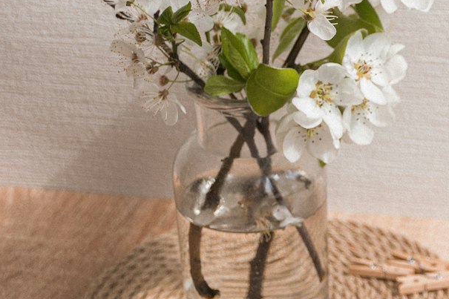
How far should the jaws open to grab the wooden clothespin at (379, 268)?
0.8 centimetres
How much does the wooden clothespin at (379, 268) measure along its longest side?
3.4 centimetres
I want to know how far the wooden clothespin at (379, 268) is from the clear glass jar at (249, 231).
10.8 centimetres
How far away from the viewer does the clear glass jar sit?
73.6 centimetres
